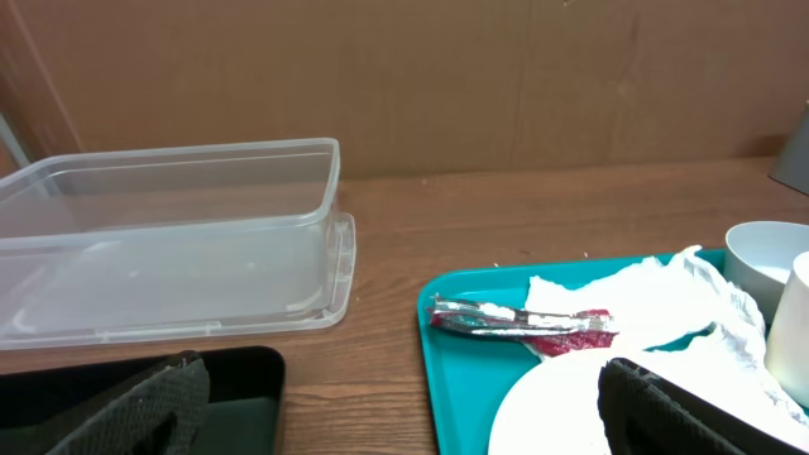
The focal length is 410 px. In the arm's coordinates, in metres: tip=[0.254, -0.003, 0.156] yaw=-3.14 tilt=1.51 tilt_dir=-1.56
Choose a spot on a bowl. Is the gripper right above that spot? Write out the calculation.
Bowl: at (765, 244)
Spot straight below the gripper: below the picture
Error right in the picture ≈ 0.318 m
Error up in the picture ≈ 0.245 m
Picture right, in the arm's axes = (cos(yaw), sin(yaw)) = (cos(-3.14), sin(-3.14)) = (-1.000, -0.002)
Picture up, in the arm's axes = (-sin(yaw), cos(yaw)) = (0.002, -1.000)
Move = error right × picture right + error up × picture up = 0.318 × (-1.000, -0.002) + 0.245 × (0.002, -1.000) = (-0.318, -0.246) m
Goal = tip + move = (0.254, -0.003) + (-0.318, -0.246) = (-0.064, -0.249) m
Distance to move = √((-0.318)² + (-0.246)²) = 0.402 m
Lined up (within 0.02 m)? 0.402 ≥ 0.02, so no
